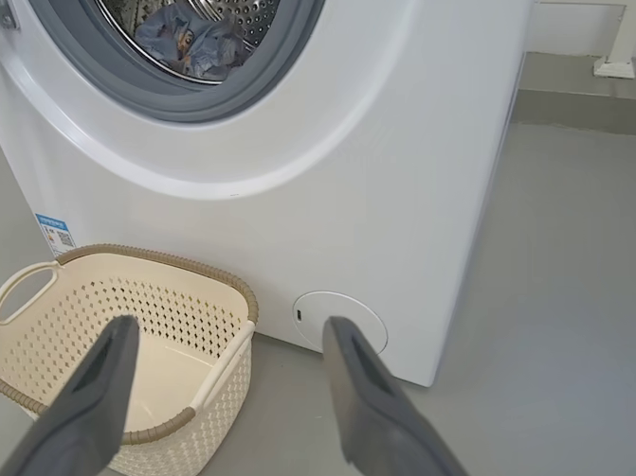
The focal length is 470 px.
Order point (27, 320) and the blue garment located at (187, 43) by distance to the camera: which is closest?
It's point (27, 320).

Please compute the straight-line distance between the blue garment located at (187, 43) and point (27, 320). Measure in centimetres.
Around 39.0 cm, point to point.

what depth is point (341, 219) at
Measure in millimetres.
The depth is 425 mm.

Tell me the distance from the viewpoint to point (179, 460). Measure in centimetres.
Estimated at 37.5 cm.

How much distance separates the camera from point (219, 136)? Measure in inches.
Looks like 17.2 in.

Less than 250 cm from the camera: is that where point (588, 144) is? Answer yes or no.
yes

